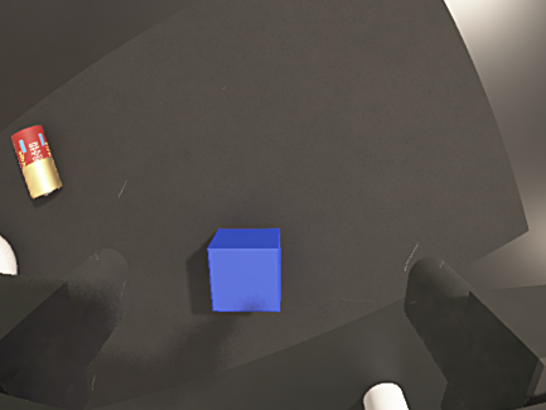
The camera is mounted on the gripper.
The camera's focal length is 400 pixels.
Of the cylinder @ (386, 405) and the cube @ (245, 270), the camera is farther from the cylinder.
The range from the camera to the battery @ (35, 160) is 0.256 m.
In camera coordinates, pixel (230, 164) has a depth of 0.276 m.
